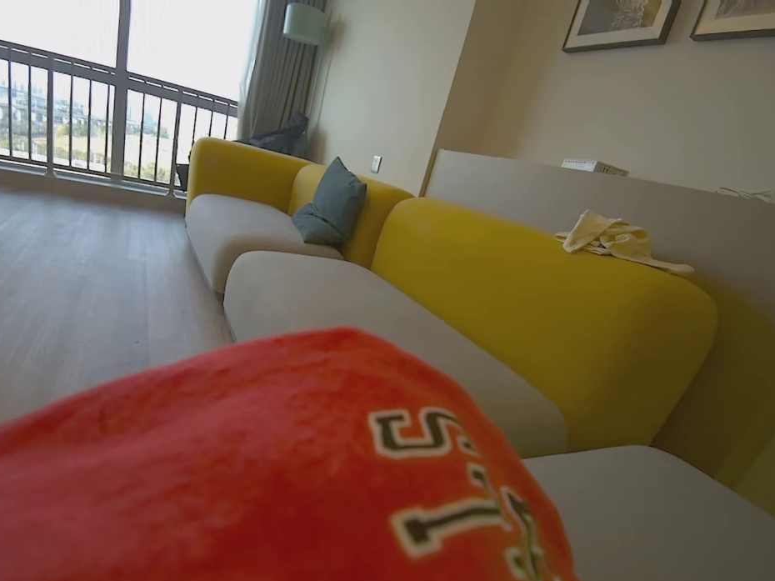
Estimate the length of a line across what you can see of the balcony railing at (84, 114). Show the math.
Real size ≈ 75.1 cm
Opposite edges: (72, 171), (96, 63)
Size in pixels = sqrt((96 - 72)^2 + (171 - 63)^2) = 111 px
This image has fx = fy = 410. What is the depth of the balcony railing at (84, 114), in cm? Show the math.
Distance = focal length * real size / size in pixels = 410 * 75.1 / 111 = 277.4 cm
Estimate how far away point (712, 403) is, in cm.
87.7
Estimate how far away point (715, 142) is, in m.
1.167
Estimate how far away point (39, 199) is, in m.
2.670
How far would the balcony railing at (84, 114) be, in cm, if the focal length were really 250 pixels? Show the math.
Distance = focal length * real size / size in pixels = 250 * 75.1 / 111 = 169.1 cm
